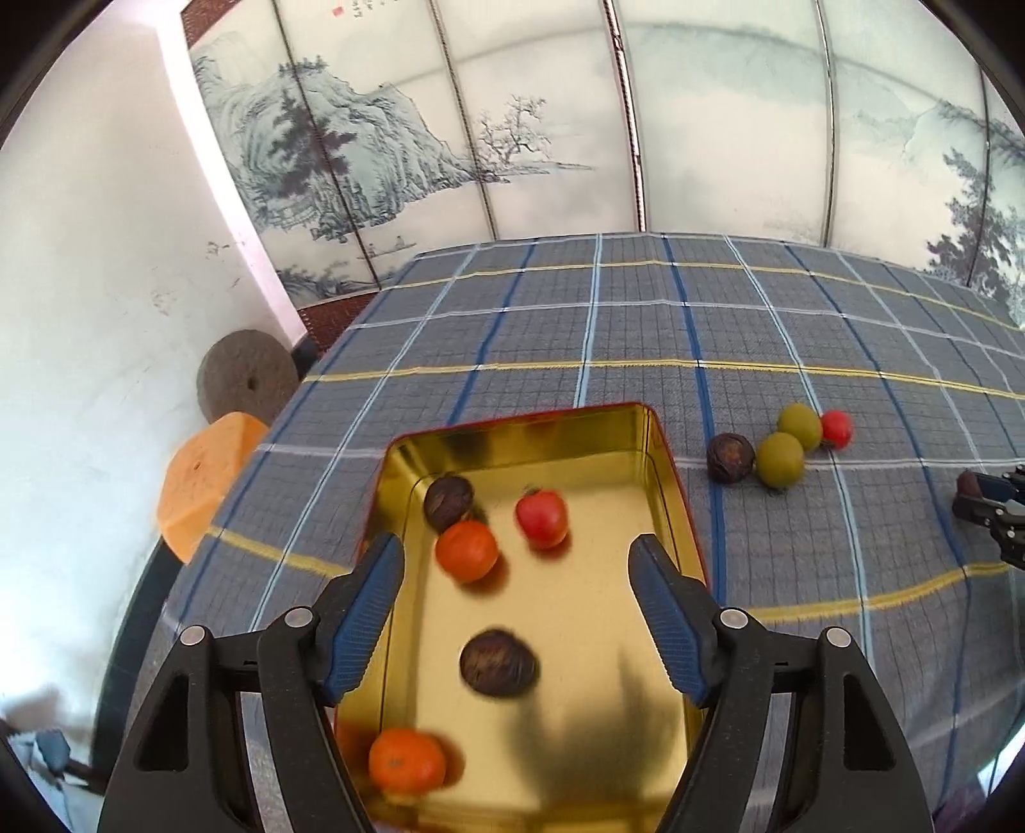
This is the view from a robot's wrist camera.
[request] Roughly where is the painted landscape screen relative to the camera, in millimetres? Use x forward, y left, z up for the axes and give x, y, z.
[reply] (875, 187, 877)
